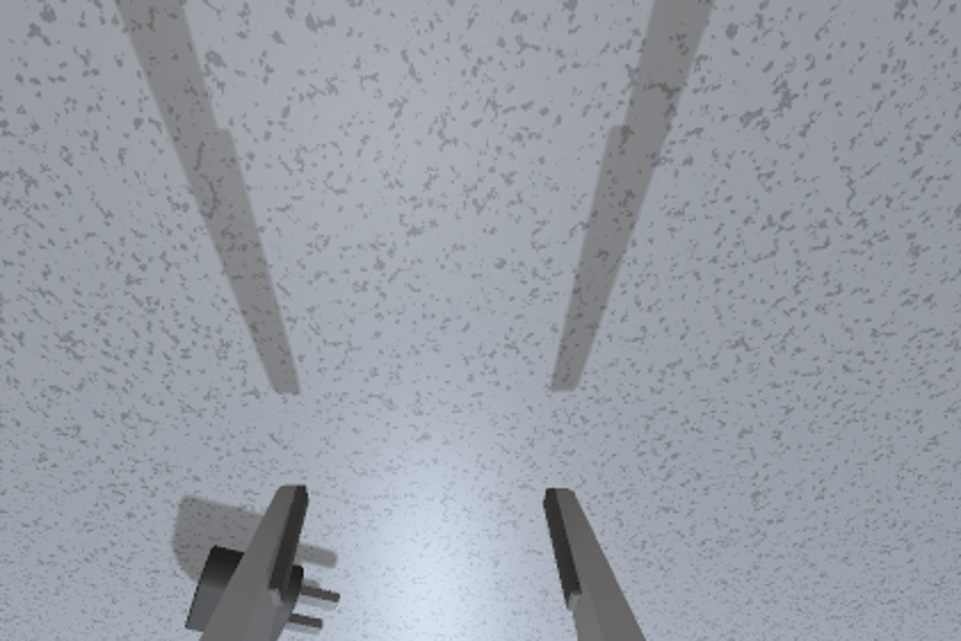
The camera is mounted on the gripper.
- Exercise: find the lateral displacement from the fingertips to the charger. Use centimeters. Leave out the unit. Count left as positive.
= 7.2
- Left or right: where is the point at (110, 217) relative to the jaws?
= left
- Can you tell me the distance from the gripper's fingers to the point at (740, 90)? Use centimeters. Leave out the unit.
= 11.7
